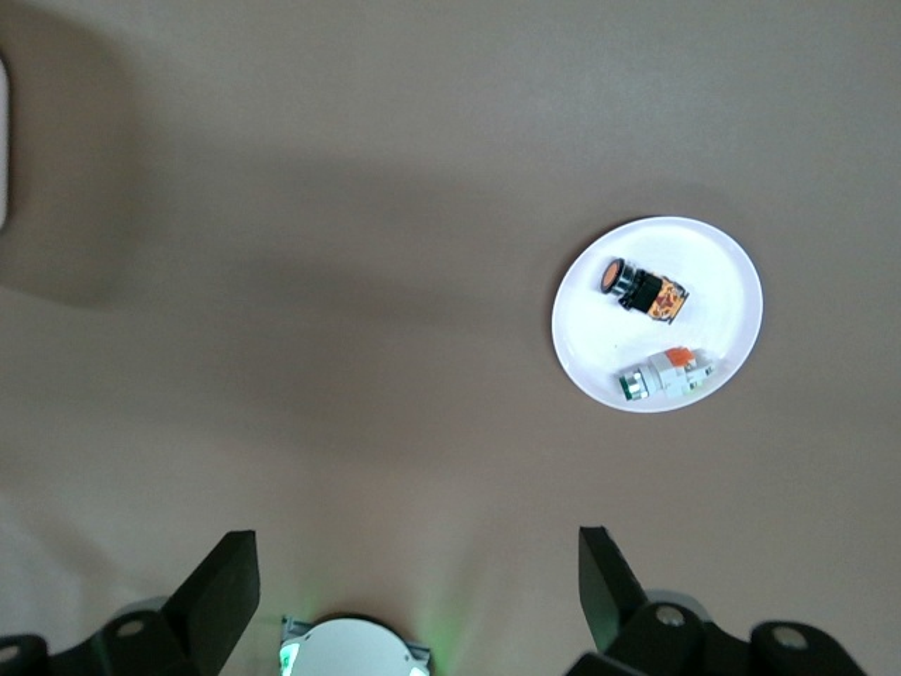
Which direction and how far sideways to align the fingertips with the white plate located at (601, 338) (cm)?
15 cm right.
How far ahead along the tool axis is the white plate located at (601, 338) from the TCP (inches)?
14 in.
